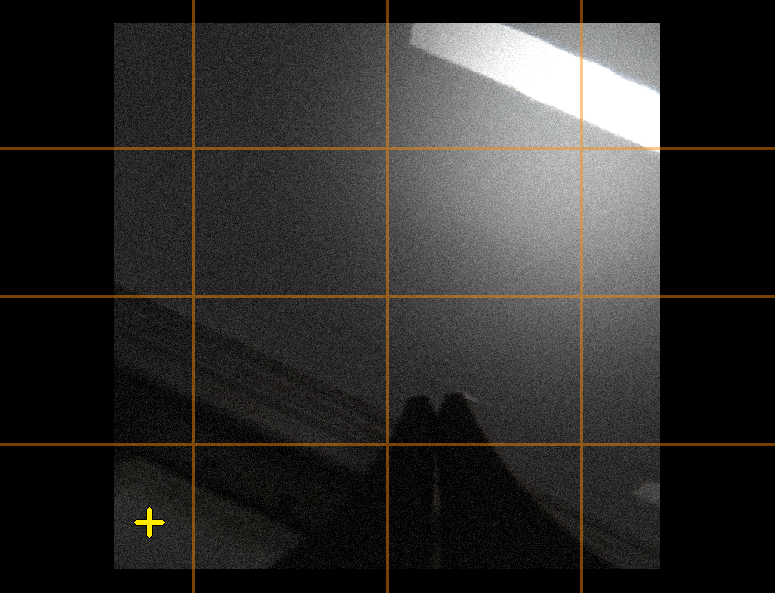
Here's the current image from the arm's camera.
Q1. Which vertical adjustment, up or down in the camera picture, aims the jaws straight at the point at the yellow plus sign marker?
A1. Down

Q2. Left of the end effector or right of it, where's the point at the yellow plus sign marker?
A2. Left

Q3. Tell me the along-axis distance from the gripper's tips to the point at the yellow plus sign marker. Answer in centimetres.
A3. About 11.7 centimeters

